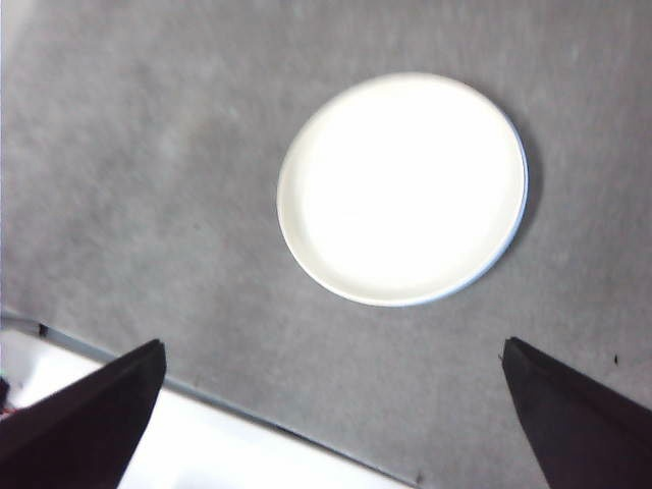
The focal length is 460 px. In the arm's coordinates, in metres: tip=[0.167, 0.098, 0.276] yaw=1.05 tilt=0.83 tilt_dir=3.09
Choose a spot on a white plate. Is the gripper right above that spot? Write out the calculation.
White plate: at (403, 177)
Where the gripper would land: (484, 390)
Offset right in the picture: about -0.047 m
Offset up in the picture: about 0.177 m
Picture right, in the arm's axes = (cos(yaw), sin(yaw)) = (cos(1.05), sin(1.05)) = (0.498, 0.867)
Picture up, in the arm's axes = (-sin(yaw), cos(yaw)) = (-0.867, 0.498)
Move = offset right * picture right + offset up * picture up = -0.047 * (0.498, 0.867) + 0.177 * (-0.867, 0.498) = (-0.177, 0.047) m
New position = tip + move = (0.167, 0.098) + (-0.177, 0.047) = (-0.010, 0.145) m
Length of the move = sqrt((-0.177)^2 + 0.047^2) = 0.183 m
Lined up (within 0.02 m)? 0.183 >= 0.02, so no
